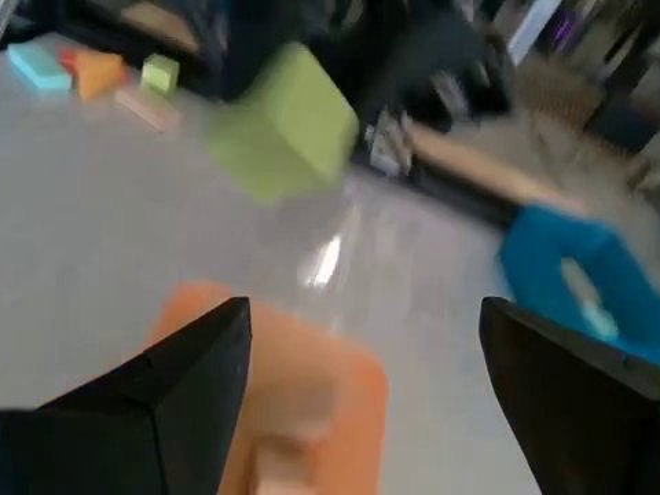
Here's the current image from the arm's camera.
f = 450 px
Nudge the light green block near (158, 68) a little leftward in the picture: are the light blue block near (36, 63) and the light green block near (158, 68) then further apart or closer together?
Closer together
To line the light blue block near (36, 63) up vertically with the light green block near (158, 68) in the picture, must the light blue block near (36, 63) slide to the right?
Yes
